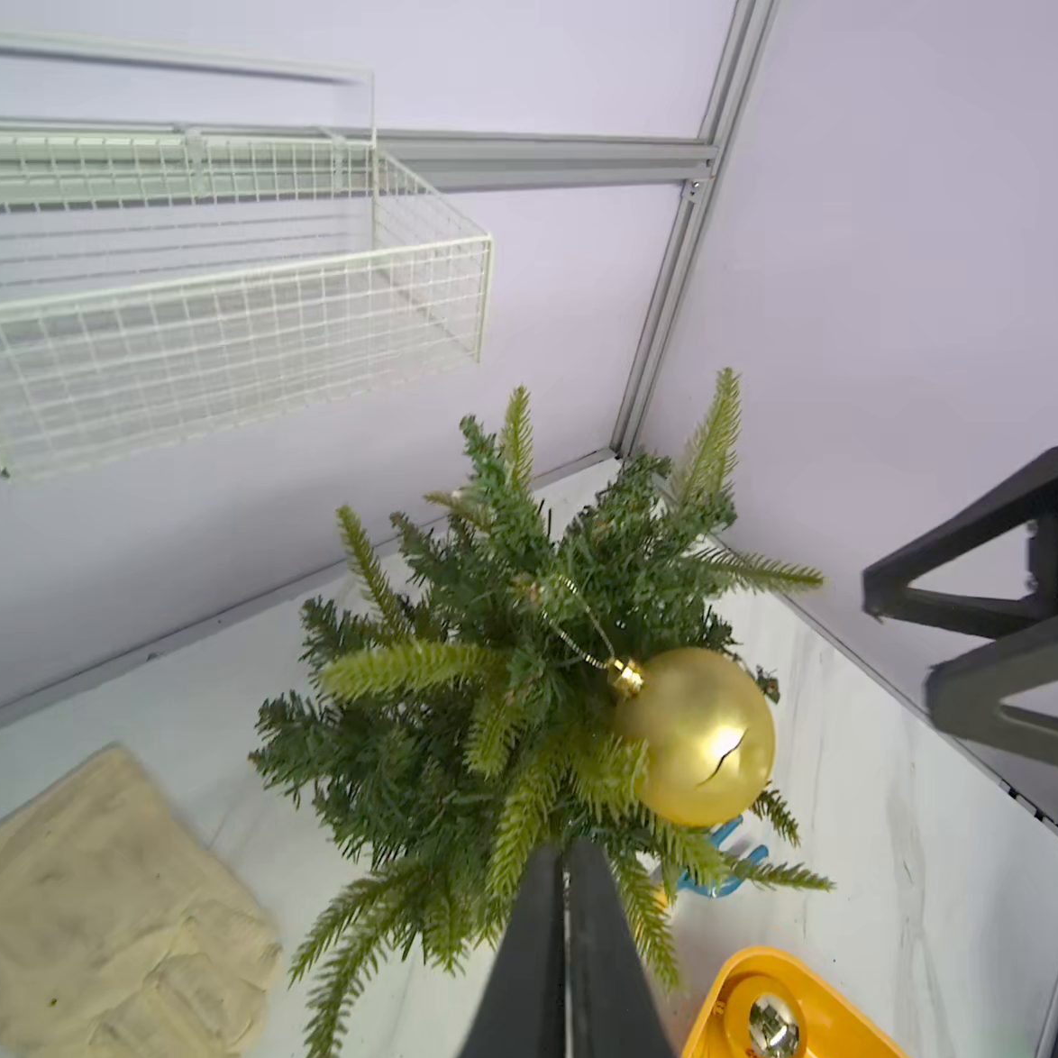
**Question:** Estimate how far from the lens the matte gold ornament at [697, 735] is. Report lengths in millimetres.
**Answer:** 200 mm

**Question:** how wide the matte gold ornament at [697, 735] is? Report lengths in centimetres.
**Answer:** 4.6 cm

